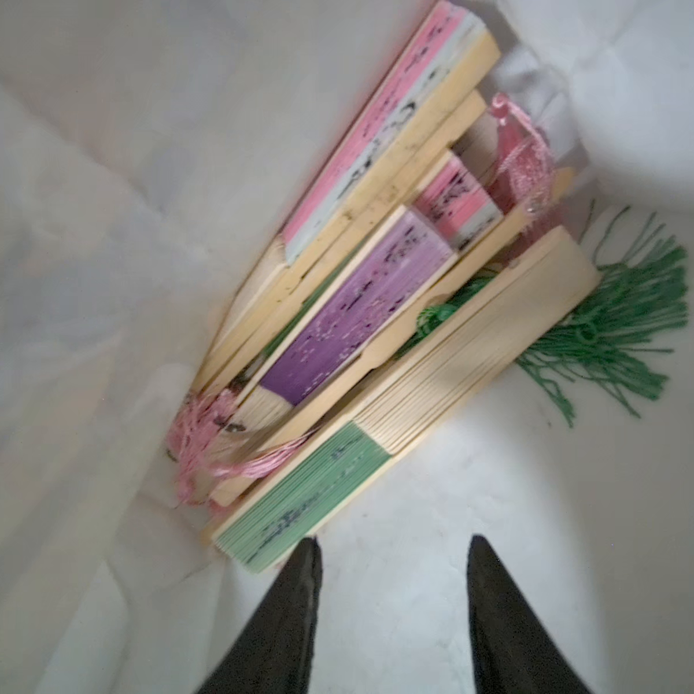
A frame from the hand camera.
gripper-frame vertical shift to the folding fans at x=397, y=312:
up: 3 centimeters
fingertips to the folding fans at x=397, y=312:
9 centimeters
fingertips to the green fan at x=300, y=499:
13 centimeters
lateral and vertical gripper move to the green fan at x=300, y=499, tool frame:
left: 5 centimeters / down: 8 centimeters
